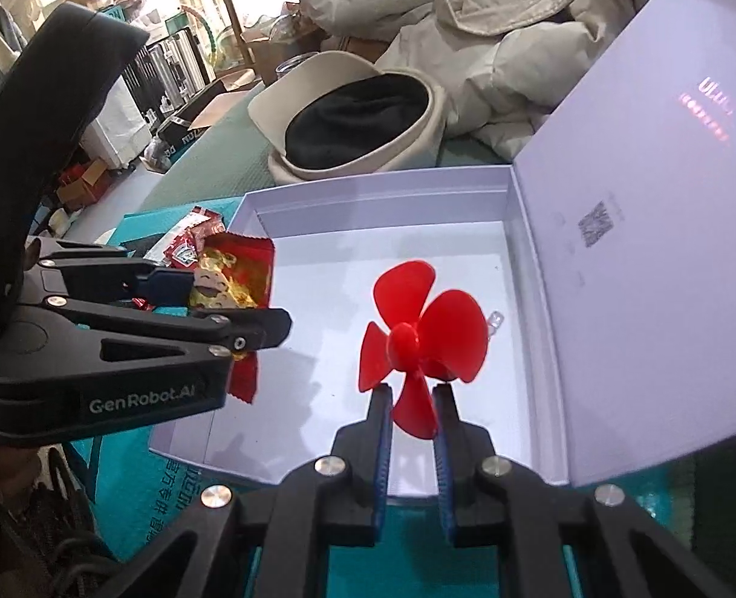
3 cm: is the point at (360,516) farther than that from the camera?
yep
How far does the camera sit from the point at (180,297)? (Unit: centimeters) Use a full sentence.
The point at (180,297) appears at a camera distance of 12.6 cm.
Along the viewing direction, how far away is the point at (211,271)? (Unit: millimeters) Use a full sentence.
The point at (211,271) is at a depth of 127 mm.
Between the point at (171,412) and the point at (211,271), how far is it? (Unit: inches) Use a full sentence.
The segment joining the point at (211,271) and the point at (171,412) has a length of 2.2 in.
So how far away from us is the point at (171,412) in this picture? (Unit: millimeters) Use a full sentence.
From the lens, the point at (171,412) is about 87 mm away.
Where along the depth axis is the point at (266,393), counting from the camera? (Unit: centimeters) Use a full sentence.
Looking through the camera, the point at (266,393) is about 22.4 cm away.
